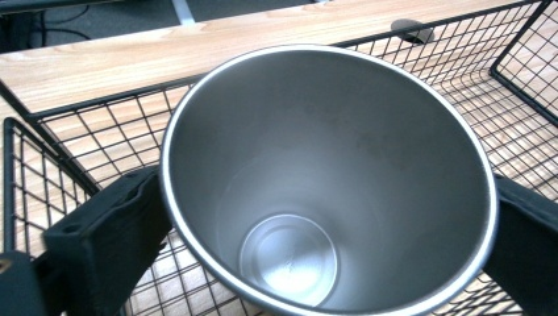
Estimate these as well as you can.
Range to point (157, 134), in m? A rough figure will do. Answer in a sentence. From where the picture was taken, point (157, 134) is about 0.21 metres away.
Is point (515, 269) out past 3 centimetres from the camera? yes
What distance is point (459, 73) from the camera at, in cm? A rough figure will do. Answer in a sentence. Along the camera's viewing axis, point (459, 73) is 28 centimetres out.
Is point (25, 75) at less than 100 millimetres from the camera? no
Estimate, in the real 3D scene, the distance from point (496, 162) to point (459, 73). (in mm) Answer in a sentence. The distance from point (496, 162) to point (459, 73) is 108 millimetres.
